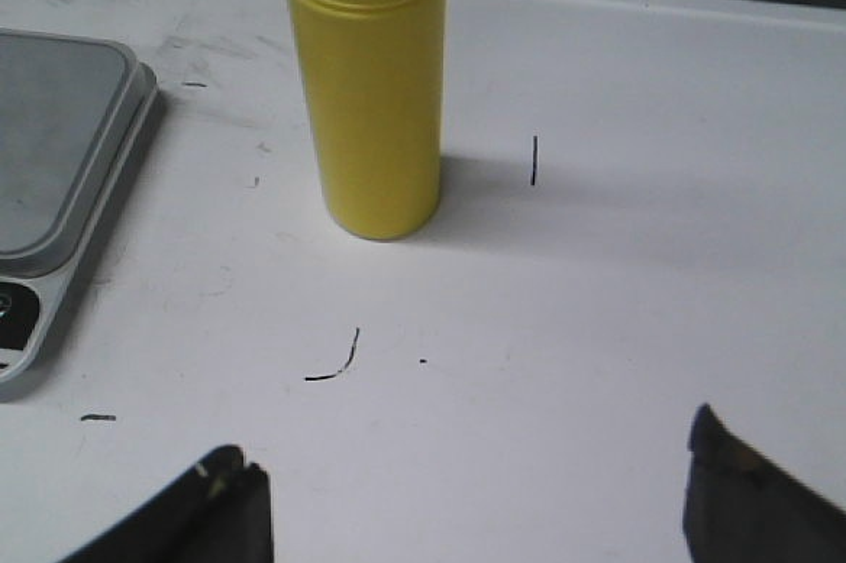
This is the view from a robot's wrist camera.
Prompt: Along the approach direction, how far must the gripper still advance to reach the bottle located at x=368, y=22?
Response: 18.4 cm forward.

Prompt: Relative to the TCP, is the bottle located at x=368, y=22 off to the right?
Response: no

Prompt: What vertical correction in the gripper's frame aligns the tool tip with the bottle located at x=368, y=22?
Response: 7.3 cm up.

